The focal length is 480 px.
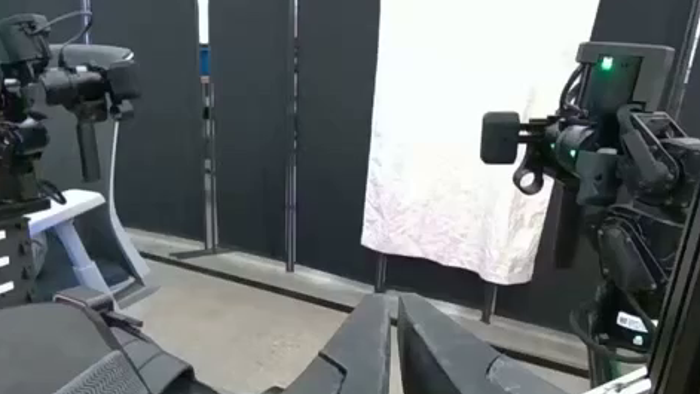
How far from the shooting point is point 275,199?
2641 mm

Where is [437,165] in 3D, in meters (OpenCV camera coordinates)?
(0.401, -0.141, 2.222)

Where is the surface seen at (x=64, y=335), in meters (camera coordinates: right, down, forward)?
(-0.180, 0.087, 0.294)

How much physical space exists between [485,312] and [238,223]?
143.1cm

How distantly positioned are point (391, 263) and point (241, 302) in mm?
788

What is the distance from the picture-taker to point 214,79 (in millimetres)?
2628

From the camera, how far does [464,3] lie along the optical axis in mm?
2039

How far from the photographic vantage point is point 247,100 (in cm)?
258.6

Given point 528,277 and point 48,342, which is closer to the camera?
point 48,342

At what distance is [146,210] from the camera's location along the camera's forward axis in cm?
288.4

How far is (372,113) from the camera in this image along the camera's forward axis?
2.337 m

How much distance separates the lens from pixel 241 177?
2.683 metres

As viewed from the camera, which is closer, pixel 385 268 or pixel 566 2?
pixel 566 2

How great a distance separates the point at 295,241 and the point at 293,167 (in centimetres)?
41.6

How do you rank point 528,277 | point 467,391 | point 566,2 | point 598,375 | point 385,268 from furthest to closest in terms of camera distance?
point 385,268, point 528,277, point 566,2, point 598,375, point 467,391

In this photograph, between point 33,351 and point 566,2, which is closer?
point 33,351

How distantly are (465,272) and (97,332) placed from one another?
2149 mm

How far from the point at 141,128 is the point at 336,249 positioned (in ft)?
4.372

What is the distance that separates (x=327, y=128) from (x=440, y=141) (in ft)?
1.934

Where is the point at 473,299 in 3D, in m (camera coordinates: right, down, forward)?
(0.599, 0.500, 2.318)

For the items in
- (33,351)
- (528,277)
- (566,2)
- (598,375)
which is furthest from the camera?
(528,277)

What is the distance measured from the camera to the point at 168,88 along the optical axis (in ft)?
8.750

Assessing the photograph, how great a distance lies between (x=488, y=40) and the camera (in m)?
2.027
